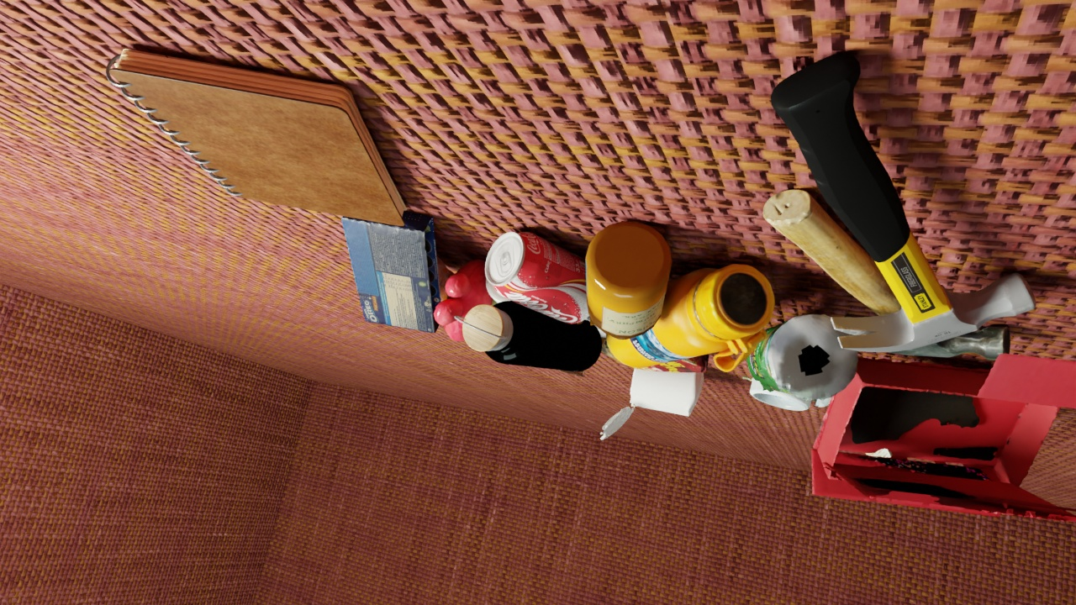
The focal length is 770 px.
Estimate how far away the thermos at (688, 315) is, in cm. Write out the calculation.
Opposite edges: (633, 367), (755, 269)
Actual size across the line of sight ≈ 15.1 cm
Apparent size = √((755 - 633)² + (367 - 269)²) = 156 px
Depth = focal length · actual size / apparent size = 770 · 15.1 / 156 = 74.5 cm
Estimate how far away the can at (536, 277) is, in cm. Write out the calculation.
Opposite edges: (484, 260), (586, 290)
Actual size across the line of sight ≈ 9.9 cm
Apparent size = √((586 - 484)² + (290 - 260)²) = 106 px
Depth = focal length · actual size / apparent size = 770 · 9.9 / 106 = 71.9 cm
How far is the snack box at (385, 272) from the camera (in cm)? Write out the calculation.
Opposite edges: (406, 211), (406, 328)
Actual size across the line of sight ≈ 11.7 cm
Apparent size = 328 - 211 = 117 px
Depth = focal length · actual size / apparent size = 770 · 11.7 / 117 = 77.0 cm
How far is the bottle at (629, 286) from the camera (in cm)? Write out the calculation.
Opposite edges: (628, 221), (628, 337)
Actual size across the line of sight ≈ 10.1 cm
Apparent size = 337 - 221 = 116 px
Depth = focal length · actual size / apparent size = 770 · 10.1 / 116 = 67.0 cm
